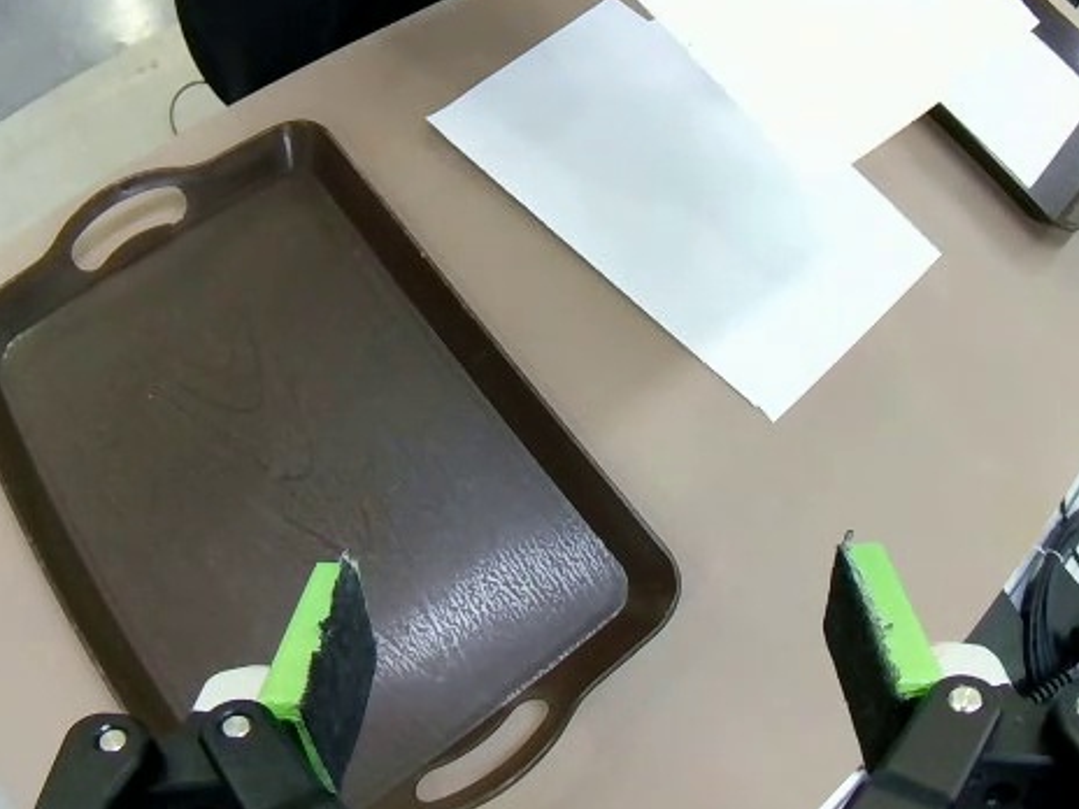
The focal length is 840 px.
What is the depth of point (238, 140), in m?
0.540
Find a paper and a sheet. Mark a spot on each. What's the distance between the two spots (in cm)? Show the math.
Paper: pixel (605, 131), depth ≈ 59.8 cm
Sheet: pixel (1019, 98), depth ≈ 70.6 cm
Difference across the image ≈ 40.7 cm
Depth difference = 70.6 − 59.8 = 10.8 cm
Distance = √(difference across the image² + depth difference²) = √(40.7² + 10.8²) = 42.1 cm
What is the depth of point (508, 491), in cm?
46.7
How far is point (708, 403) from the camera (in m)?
0.519
